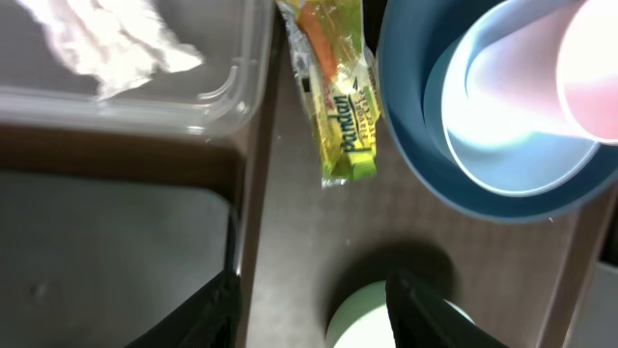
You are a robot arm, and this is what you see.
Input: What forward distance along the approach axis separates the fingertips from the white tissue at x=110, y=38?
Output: About 0.113 meters.
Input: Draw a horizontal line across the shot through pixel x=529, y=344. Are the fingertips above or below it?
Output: Above.
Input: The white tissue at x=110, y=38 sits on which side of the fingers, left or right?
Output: Left.
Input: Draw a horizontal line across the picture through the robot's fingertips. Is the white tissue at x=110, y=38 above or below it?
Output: Above.
